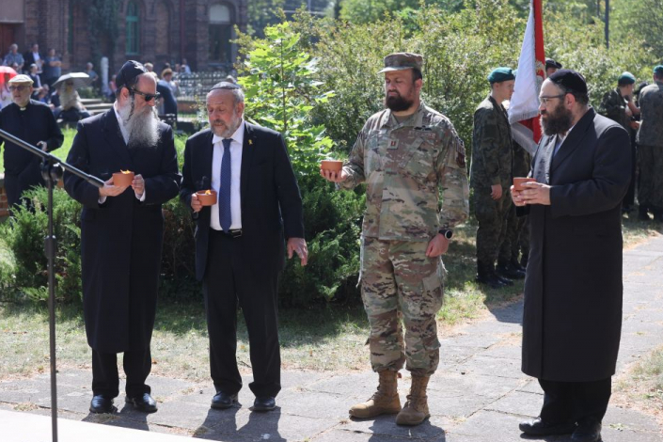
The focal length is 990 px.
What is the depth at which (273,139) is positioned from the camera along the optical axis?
242 inches

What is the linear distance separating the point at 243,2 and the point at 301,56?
46.4m

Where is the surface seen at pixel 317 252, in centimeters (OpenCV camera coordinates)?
(-12, 27, 848)

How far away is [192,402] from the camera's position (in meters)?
6.23

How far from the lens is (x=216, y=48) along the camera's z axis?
54.2 meters

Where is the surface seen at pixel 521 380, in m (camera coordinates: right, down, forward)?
(1.27, 1.07, 6.60)

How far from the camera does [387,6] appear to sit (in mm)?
33171

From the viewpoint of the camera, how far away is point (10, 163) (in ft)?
35.2

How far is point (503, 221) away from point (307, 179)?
2141 millimetres

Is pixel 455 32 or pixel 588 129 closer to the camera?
pixel 588 129

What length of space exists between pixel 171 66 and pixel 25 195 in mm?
41262

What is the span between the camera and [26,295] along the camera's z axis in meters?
9.27

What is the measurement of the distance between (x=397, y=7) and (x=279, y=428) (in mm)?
28667

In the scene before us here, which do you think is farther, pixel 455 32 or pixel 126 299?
pixel 455 32

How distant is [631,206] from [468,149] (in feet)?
13.5

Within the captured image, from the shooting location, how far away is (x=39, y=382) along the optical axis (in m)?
6.73

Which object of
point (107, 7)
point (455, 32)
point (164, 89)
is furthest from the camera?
point (107, 7)

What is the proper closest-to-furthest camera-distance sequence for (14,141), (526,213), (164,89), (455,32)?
(14,141)
(526,213)
(455,32)
(164,89)

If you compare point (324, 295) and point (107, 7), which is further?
point (107, 7)

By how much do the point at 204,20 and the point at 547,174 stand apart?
158 ft

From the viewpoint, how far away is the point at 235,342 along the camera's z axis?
618 centimetres

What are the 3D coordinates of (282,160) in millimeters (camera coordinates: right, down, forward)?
(-305, -378, 6134)

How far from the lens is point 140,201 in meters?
6.10
